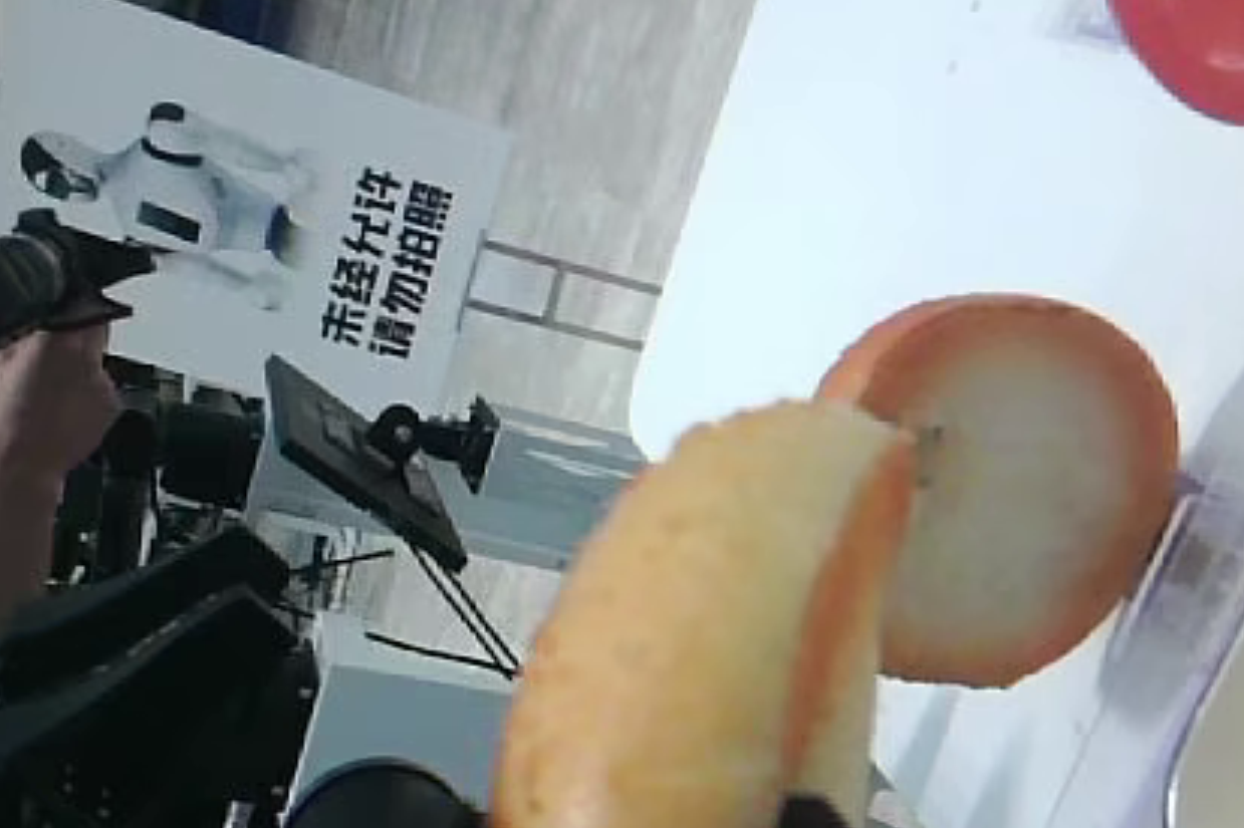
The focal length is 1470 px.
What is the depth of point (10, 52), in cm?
282.3
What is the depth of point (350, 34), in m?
6.900
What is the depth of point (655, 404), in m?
0.735
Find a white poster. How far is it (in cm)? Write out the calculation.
Pixel: (311, 203)
Edge pixels: (168, 366), (266, 52)
Size in the image = √((266 - 168)² + (366 - 52)²) = 329 px
Real size ≈ 67.9 cm
Depth = focal length · real size / size in the image = 1470 · 67.9 / 329 = 303.4 cm
